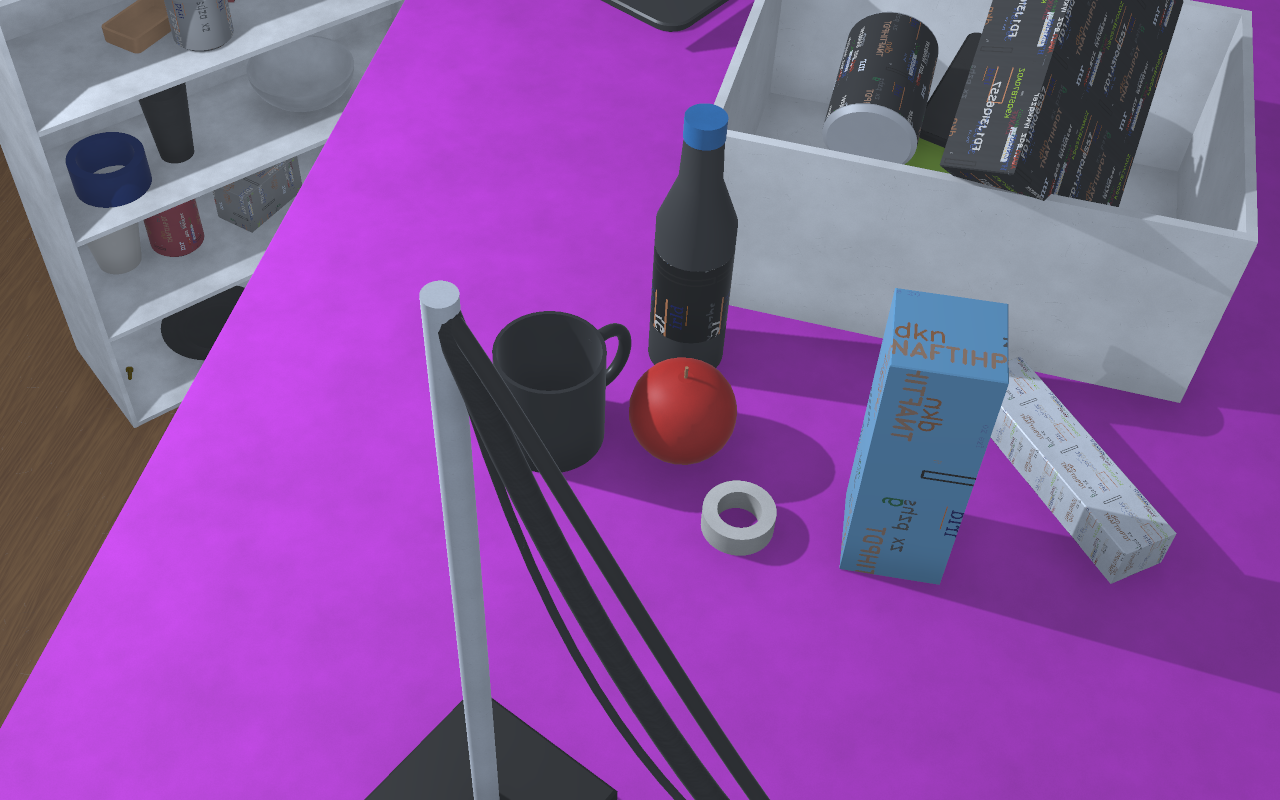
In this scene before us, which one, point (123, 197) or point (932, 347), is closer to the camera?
point (932, 347)

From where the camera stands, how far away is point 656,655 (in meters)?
0.603

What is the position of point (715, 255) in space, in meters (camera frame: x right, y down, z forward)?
(0.054, -0.104, 1.028)

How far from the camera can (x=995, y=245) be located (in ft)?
3.477

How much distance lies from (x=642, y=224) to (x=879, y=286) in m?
0.230

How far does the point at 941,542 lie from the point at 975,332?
16.7 centimetres

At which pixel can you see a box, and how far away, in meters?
[1078, 479], 1.021 meters

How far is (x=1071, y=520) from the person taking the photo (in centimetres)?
102.6

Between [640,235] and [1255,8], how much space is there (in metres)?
0.754

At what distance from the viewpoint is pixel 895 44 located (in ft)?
3.634

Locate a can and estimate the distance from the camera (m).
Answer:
(882, 88), 1.084 m

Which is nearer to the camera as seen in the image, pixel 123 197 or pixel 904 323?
pixel 904 323

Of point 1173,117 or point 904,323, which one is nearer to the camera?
point 904,323

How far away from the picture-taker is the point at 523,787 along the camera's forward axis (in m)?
0.871

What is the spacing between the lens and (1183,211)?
124.3cm

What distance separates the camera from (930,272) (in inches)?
43.12

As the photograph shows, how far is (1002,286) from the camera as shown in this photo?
3.564ft

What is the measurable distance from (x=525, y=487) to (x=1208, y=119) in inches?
34.54

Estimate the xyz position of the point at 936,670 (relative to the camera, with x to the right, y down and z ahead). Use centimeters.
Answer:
(19.8, 18.1, 95.4)
